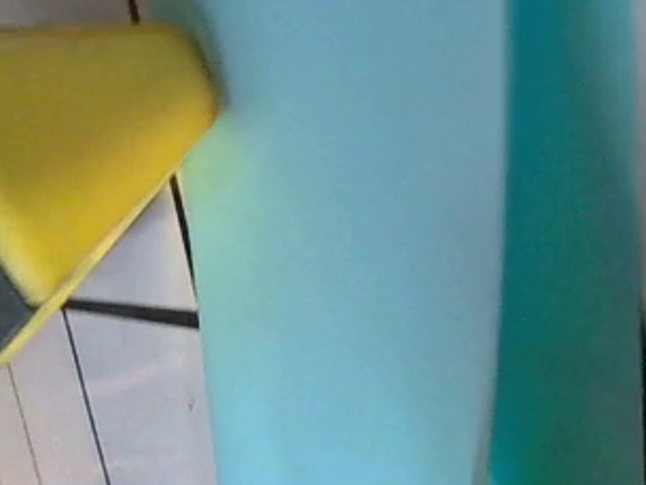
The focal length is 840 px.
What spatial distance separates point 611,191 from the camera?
2.84 inches

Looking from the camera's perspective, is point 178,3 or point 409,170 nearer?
point 409,170

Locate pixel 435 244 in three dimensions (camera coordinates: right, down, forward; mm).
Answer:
(13, 0, 96)

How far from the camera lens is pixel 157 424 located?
19.9 centimetres

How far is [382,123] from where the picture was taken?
0.099 metres

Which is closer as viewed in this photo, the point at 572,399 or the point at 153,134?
the point at 572,399

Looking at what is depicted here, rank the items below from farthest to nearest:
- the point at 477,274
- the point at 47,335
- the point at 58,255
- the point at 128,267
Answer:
the point at 47,335
the point at 128,267
the point at 58,255
the point at 477,274

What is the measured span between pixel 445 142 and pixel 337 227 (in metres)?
0.027

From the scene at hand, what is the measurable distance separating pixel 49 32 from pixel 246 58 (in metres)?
0.030

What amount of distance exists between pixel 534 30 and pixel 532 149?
0.44 inches

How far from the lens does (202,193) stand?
0.484ft

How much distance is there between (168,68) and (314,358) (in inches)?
1.87

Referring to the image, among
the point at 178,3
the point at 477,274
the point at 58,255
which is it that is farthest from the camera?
the point at 178,3

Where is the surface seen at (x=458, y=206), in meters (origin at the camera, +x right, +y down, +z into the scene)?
(0.015, -0.004, 0.090)

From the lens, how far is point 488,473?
0.314ft

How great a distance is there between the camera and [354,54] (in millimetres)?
100

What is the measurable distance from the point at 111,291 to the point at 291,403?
0.083 meters

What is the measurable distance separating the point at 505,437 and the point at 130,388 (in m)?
0.137

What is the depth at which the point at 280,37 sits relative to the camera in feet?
0.374

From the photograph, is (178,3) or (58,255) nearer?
(58,255)

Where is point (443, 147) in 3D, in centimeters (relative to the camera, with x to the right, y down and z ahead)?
(1.3, -1.0, 9.0)

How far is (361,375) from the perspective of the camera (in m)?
0.117

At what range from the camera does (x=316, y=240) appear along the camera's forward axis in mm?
118
